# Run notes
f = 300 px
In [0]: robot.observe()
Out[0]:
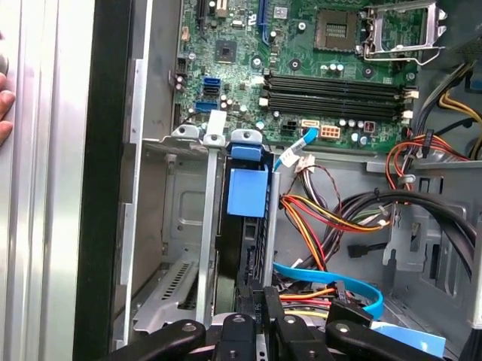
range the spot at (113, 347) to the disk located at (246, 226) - 0.10 m
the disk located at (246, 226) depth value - 0.17 m
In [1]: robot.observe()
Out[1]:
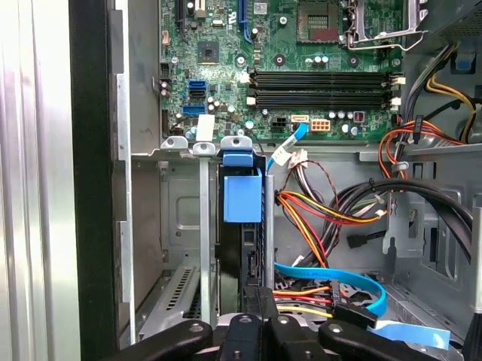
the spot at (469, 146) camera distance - 0.21 m
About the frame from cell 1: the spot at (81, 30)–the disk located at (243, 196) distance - 0.12 m
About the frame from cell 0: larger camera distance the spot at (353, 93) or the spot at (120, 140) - the spot at (353, 93)
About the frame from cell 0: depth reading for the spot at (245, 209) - 0.17 m
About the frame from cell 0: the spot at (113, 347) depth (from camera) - 0.16 m
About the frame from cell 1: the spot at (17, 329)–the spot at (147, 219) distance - 0.13 m
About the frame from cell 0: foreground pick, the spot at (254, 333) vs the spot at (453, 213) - the spot at (254, 333)
